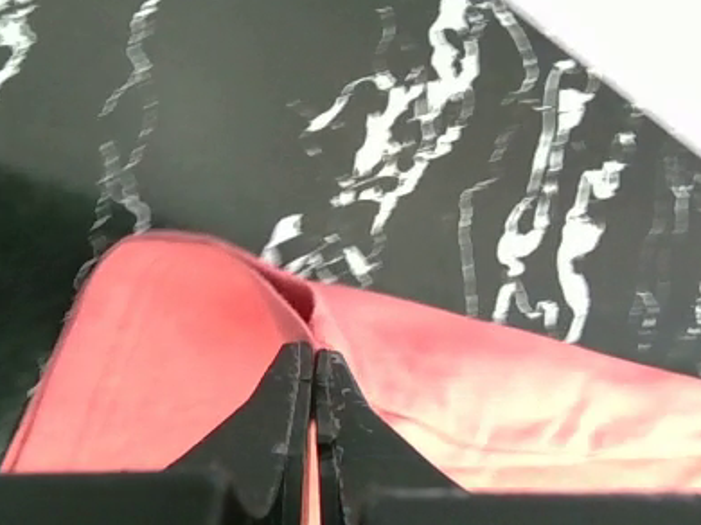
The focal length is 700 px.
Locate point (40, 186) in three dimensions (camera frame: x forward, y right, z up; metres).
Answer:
(0.199, -0.090, 0.022)

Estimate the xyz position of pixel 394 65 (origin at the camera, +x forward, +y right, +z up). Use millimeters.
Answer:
(274, 17, 76)

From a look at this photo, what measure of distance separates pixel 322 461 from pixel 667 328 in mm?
344

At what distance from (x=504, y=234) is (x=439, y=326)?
54mm

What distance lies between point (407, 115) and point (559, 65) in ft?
0.323

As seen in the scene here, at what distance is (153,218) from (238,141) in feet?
0.131

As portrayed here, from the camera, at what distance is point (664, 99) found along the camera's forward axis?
1.177 feet

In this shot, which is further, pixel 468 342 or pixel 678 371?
pixel 678 371

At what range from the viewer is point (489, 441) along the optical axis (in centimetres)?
30.8

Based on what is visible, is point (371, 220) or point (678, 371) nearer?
point (371, 220)

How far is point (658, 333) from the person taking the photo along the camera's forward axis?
1.244 feet

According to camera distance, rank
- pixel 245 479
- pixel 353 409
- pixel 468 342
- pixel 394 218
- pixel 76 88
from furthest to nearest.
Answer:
pixel 468 342, pixel 394 218, pixel 76 88, pixel 353 409, pixel 245 479

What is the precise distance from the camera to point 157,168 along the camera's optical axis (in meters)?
0.219

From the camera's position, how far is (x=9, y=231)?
195 mm

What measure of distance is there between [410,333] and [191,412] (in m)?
0.100

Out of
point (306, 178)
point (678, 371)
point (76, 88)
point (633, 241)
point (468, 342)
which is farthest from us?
point (678, 371)

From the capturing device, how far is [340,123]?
0.260 meters

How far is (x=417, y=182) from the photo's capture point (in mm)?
281

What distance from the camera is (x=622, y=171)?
0.359 metres

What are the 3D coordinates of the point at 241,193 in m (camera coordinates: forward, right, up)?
(0.237, -0.037, 0.023)

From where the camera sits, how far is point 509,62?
0.312m

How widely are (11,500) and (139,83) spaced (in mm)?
201
